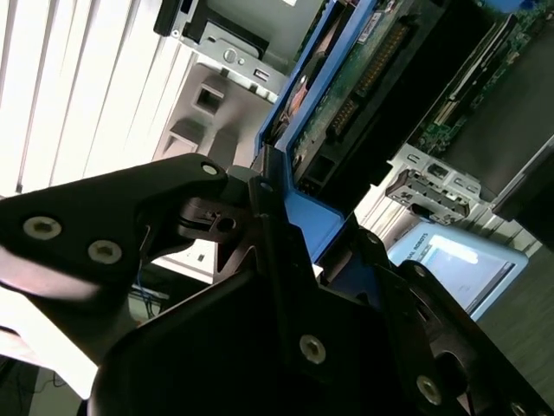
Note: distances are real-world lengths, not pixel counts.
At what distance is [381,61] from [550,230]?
58.3 cm

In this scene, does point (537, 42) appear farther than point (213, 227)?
Yes

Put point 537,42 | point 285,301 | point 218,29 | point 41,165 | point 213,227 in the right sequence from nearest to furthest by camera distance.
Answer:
point 285,301
point 213,227
point 218,29
point 537,42
point 41,165

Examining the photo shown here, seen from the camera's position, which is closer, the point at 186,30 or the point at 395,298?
the point at 395,298

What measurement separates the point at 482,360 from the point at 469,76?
13.51 inches

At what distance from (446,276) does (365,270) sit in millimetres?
522

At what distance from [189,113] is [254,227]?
37.3 cm

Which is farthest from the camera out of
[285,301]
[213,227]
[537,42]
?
[537,42]

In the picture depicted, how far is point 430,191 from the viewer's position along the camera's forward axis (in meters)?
0.36

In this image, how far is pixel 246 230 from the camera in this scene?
10.4 centimetres

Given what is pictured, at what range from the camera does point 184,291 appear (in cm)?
137.9

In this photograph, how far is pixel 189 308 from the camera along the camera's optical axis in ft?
0.23

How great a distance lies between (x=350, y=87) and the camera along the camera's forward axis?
0.400ft

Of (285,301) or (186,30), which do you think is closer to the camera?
(285,301)

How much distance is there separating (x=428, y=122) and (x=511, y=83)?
97 millimetres

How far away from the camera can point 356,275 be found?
4.42 inches

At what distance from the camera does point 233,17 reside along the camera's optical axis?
0.26m

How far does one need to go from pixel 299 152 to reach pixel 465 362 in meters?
0.10

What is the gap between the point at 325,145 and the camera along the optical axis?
12.5 centimetres

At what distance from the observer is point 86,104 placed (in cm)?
43.3

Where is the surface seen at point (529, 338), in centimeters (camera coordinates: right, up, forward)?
(145.2, -75.9, 194.3)

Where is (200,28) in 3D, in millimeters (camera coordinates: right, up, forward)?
(-55, 129, 247)

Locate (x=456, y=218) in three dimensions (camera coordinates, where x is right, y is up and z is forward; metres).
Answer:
(0.200, -0.014, 0.377)
